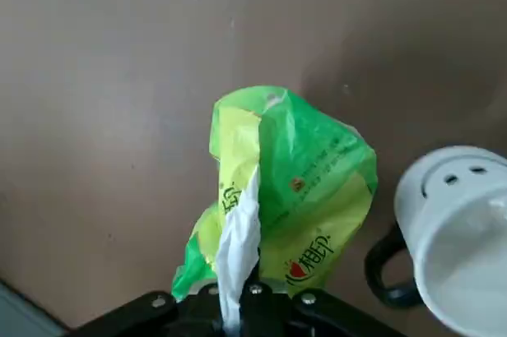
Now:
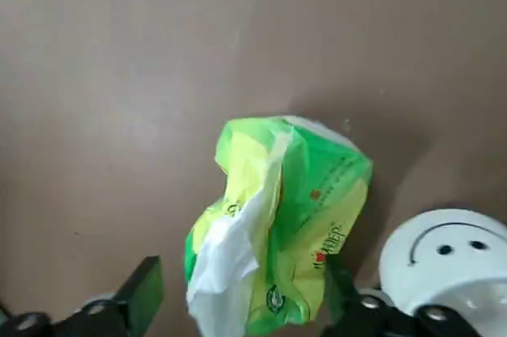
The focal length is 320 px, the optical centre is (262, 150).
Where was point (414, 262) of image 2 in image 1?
[425, 195]
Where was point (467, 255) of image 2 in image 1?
[468, 180]
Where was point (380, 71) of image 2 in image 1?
[370, 35]
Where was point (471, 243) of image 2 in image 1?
[471, 169]
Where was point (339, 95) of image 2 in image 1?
[336, 62]
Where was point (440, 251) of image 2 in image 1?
[447, 181]
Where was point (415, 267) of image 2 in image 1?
[426, 199]
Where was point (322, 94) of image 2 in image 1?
[320, 63]
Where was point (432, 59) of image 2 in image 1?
[415, 16]
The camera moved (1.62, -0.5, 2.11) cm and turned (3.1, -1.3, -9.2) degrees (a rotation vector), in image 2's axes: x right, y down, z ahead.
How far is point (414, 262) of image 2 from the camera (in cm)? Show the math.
In image 1: (425, 195)
Lens distortion: small
Corrected for the turn = (425, 195) rotated by (-3.1, 1.3, 9.2) degrees = (425, 240)
Parallax in y = 240 - 262 = -22 px
Pixels from centre = 240 - 150 = 90 px
Depth = (focal length * move down - pixels from centre * move ahead) / parallax = (320 * (-0.5) - 90 * 2.11) / (-22) = (-160 - 189.9) / (-22) = -349.9 / (-22) = 15.9 cm
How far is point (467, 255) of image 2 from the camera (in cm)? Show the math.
In image 1: (468, 180)
Lens distortion: small
Corrected for the turn = (468, 180) rotated by (-3.1, 1.3, 9.2) degrees = (471, 232)
Parallax in y = 232 - 255 = -23 px
Pixels from centre = 232 - 150 = 82 px
Depth = (focal length * move down - pixels from centre * move ahead) / parallax = (320 * (-0.5) - 82 * 2.11) / (-23) = (-160 - 173.02) / (-23) = -333.02 / (-23) = 14.5 cm
